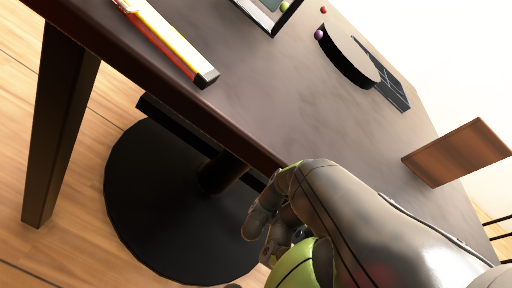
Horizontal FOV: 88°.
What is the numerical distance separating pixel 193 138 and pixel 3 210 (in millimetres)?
536

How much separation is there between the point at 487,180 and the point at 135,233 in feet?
14.089

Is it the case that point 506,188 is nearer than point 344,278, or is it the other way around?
point 344,278

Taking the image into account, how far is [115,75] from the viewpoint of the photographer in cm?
114.8

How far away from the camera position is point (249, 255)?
1035 mm

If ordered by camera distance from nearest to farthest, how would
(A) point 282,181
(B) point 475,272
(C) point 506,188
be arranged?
(B) point 475,272
(A) point 282,181
(C) point 506,188

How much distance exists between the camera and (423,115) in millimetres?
900

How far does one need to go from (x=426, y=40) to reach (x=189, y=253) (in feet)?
9.588

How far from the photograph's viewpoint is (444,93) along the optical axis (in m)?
2.890

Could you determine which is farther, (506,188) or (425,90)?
(506,188)

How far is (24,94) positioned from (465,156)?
1227 millimetres

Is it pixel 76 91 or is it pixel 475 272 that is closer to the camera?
pixel 475 272

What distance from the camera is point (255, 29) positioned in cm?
42.8

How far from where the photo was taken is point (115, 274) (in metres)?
0.764

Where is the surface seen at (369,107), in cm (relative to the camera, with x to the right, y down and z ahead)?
(24.6, -7.9, 57.4)

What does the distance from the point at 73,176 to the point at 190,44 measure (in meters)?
0.769

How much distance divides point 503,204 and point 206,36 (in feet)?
16.003

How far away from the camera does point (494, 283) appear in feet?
0.181

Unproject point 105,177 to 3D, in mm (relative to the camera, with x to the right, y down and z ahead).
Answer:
(-497, 111, 873)

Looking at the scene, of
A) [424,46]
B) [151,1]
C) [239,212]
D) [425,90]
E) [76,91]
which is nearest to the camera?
[151,1]

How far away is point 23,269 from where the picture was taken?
656 millimetres

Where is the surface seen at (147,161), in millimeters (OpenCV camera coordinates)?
(-401, 65, 979)

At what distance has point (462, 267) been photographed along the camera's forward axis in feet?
0.217
